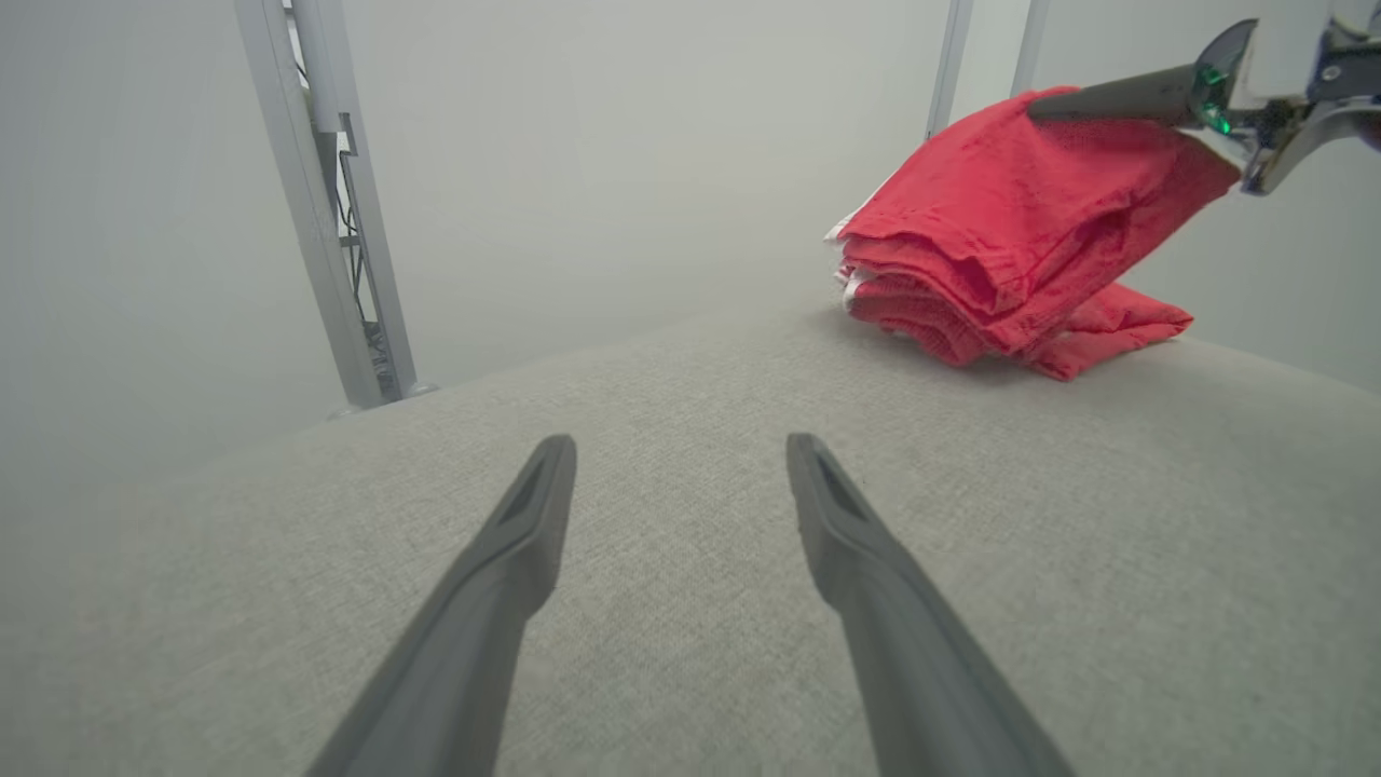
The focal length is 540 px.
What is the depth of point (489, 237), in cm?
56.0
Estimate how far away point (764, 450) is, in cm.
22.9
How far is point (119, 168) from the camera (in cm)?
35.5
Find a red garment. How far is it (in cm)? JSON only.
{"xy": [1023, 208], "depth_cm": 31.4}
